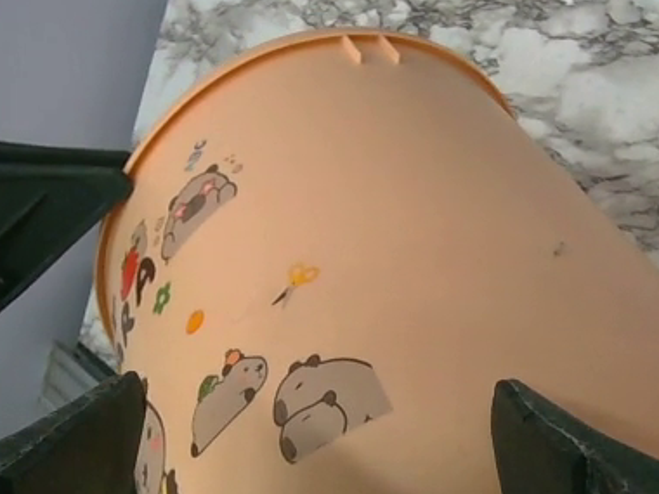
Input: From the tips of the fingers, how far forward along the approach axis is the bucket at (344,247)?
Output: approx. 6.0 centimeters
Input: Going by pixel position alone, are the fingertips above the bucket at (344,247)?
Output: no
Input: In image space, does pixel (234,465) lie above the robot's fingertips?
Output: no
